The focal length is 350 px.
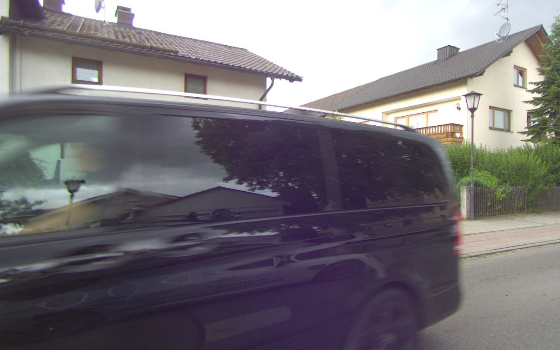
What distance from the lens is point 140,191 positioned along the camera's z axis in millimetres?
1807

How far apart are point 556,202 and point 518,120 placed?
348 inches

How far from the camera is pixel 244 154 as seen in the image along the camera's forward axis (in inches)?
90.4

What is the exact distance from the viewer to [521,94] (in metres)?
22.0

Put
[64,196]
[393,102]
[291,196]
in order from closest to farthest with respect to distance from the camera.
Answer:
1. [64,196]
2. [291,196]
3. [393,102]

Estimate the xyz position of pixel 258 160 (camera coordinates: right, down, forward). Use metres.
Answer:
(-0.14, -0.08, 2.11)

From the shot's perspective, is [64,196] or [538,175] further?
[538,175]

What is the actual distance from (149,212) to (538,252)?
24.4 feet

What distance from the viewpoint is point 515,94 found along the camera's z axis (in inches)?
854

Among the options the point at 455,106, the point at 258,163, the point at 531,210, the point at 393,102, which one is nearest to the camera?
the point at 258,163

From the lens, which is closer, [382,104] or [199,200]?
[199,200]

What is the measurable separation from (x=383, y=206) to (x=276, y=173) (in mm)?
857

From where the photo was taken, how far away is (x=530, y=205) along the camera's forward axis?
14.0 m

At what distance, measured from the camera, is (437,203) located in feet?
8.67

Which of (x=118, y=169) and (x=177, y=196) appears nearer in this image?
(x=118, y=169)

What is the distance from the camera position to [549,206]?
1483cm

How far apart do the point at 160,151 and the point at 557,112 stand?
22.6 metres

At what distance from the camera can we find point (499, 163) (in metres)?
14.5

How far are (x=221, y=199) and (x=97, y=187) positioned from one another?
2.30 feet

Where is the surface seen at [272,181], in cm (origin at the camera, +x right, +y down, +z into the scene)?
(-5, 4, 214)

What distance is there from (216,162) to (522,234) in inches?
372

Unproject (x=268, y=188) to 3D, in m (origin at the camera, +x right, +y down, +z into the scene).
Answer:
(-0.07, 0.08, 2.06)

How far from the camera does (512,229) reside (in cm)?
970
